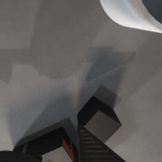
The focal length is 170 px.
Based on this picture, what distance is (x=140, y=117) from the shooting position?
233 mm

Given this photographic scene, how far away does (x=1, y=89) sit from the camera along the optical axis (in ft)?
0.64

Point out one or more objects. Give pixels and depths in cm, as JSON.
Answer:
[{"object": "box", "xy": [53, 150], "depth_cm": 19.2}, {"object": "cube", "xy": [99, 119], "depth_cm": 18.6}]

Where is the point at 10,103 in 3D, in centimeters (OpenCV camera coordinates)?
(-8.9, 2.9, 20.5)

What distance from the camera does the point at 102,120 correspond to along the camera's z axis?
187 millimetres

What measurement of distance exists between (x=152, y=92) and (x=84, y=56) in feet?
0.33

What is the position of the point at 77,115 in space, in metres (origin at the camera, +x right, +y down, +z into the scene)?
(-0.004, 0.044, 0.217)

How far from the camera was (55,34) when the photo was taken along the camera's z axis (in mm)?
180

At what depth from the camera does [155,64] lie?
20.7cm

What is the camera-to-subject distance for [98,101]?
0.679 feet

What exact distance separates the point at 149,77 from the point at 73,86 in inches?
3.70

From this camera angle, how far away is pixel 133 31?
0.619ft

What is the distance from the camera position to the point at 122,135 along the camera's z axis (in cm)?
24.1
